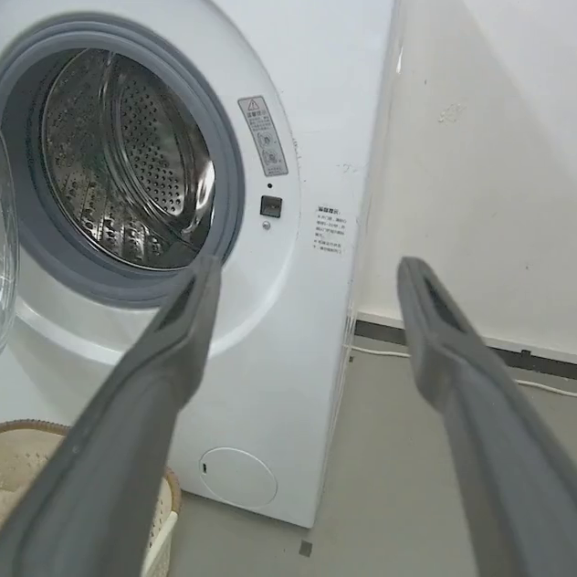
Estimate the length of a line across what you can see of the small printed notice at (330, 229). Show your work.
Real size ≈ 4.6 cm
Opposite edges: (328, 252), (332, 207)
Size in pixels = √((332 − 328)² + (252 − 207)²) = 45 px
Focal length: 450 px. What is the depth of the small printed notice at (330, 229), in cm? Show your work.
Depth = focal length × real size ÷ size in pixels = 450 × 4.6 ÷ 45 = 46.0 cm
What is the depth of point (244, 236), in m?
0.493
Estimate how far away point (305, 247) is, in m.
0.458
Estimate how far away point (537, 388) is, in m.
0.968
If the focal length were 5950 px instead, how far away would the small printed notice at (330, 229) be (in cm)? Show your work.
Depth = focal length × real size ÷ size in pixels = 5950 × 4.6 ÷ 45 = 608.2 cm
